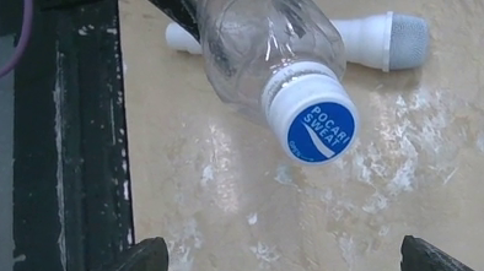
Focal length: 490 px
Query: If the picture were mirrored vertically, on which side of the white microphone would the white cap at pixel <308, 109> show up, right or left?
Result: left
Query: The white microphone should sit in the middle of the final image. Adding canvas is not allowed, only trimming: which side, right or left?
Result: left
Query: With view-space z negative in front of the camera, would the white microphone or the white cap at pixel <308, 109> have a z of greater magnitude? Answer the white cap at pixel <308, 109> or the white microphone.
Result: the white microphone
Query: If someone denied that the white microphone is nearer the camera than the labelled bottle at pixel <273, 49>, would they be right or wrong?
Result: right
